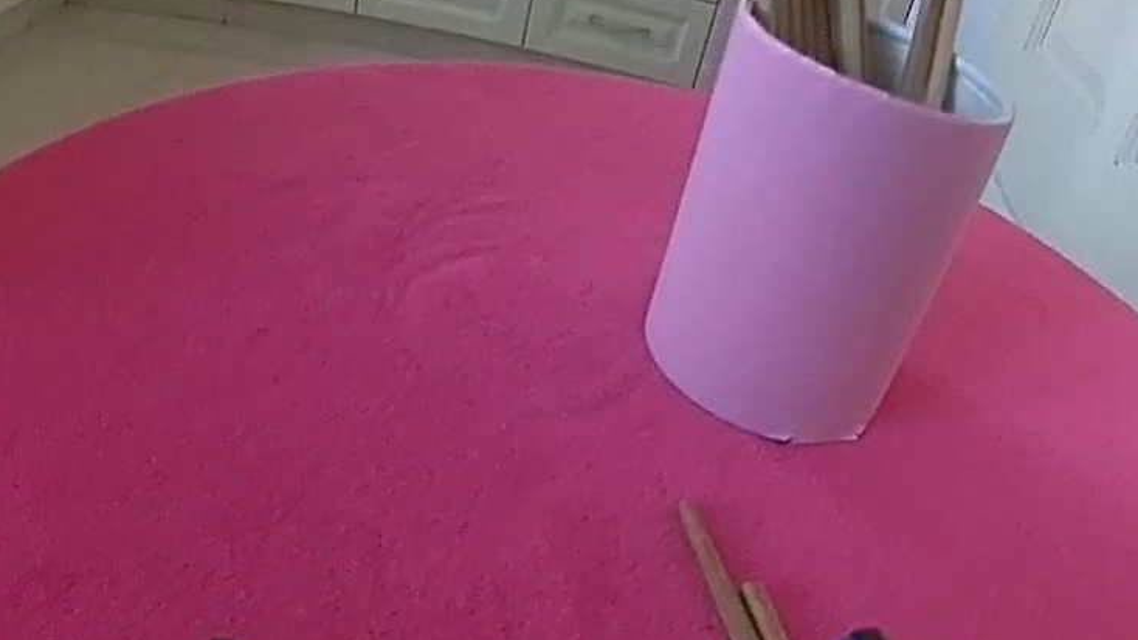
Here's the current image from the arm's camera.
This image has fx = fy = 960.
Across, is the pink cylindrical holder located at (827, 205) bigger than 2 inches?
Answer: yes
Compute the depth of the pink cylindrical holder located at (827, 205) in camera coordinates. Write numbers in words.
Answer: nine inches
